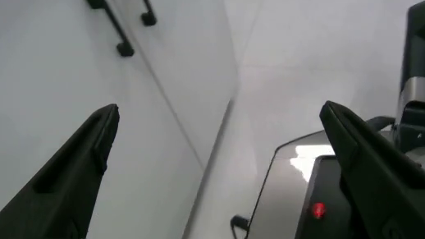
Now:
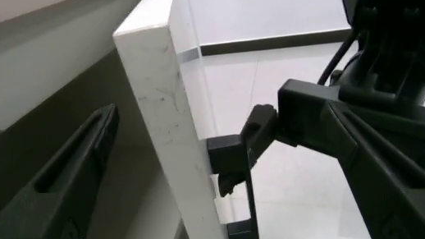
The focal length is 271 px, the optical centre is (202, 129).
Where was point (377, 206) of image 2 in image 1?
on the gripper
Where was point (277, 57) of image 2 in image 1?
out of view
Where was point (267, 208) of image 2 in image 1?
[263, 53]
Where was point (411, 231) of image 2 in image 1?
on the gripper
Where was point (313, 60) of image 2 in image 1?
out of view
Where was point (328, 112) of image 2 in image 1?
on the gripper
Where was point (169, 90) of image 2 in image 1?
out of view
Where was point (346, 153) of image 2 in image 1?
on the gripper
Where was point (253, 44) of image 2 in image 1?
out of view
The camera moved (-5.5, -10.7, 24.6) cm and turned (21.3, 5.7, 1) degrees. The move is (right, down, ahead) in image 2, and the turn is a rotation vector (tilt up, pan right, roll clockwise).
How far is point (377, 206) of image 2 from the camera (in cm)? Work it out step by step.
In image 1: it moves with the camera, so can't triangulate
Estimated depth ≈ 8.8 cm
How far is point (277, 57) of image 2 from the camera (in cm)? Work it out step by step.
In image 1: out of view, so can't triangulate
Estimated depth ≈ 146.5 cm
